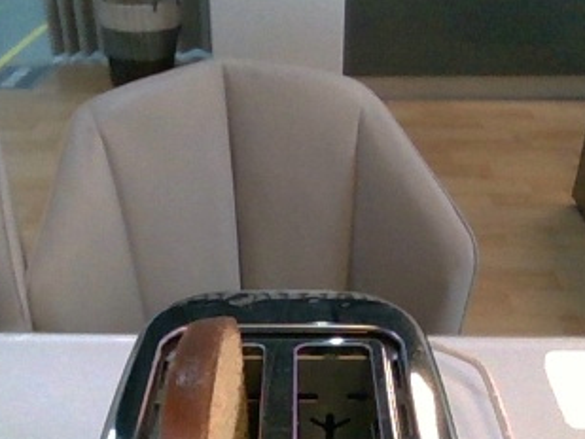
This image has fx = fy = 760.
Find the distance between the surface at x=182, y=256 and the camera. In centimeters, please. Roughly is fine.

~87 cm

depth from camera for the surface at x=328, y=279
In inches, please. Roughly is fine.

~36 in

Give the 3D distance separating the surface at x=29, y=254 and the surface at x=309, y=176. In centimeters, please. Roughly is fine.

~33 cm

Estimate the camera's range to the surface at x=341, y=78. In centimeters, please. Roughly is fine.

~91 cm

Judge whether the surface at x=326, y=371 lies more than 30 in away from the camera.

no

